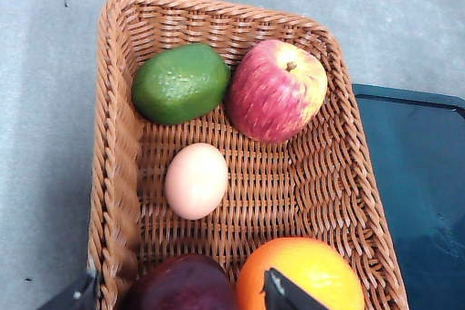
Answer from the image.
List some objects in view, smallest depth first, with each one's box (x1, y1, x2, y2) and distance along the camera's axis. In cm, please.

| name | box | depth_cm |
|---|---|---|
| egg | [164, 143, 228, 219] | 28.3 |
| red apple | [226, 39, 327, 143] | 29.4 |
| green avocado | [132, 43, 230, 124] | 29.7 |

